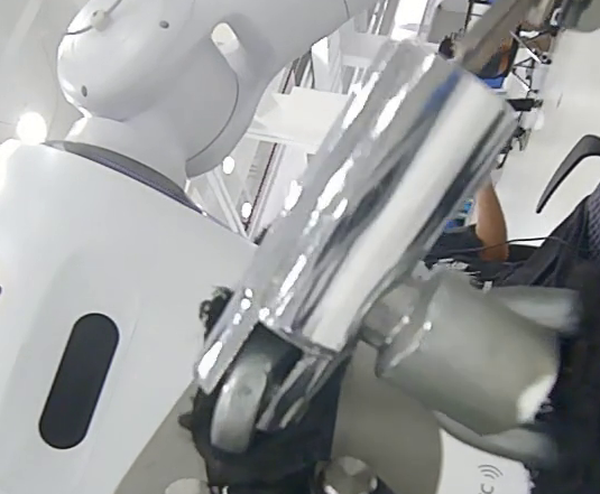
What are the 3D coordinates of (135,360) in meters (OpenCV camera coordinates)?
(-0.089, 0.059, 0.272)

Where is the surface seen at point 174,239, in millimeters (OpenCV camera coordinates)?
(-74, -3, 308)

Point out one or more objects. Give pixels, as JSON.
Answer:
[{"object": "lock", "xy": [369, 213]}]

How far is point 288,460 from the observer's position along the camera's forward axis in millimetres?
94

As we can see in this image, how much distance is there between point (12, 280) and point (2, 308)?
0.049 feet

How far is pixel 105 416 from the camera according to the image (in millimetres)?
260

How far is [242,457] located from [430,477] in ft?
0.11

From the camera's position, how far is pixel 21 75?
421.4 cm

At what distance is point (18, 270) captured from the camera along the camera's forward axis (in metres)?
0.26

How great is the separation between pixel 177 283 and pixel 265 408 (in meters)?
0.21

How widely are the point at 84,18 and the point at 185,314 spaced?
24.8cm

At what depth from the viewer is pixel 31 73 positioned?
4289mm

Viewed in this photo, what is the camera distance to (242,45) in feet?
1.41

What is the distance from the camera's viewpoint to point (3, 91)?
13.449ft

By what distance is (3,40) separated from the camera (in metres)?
4.07
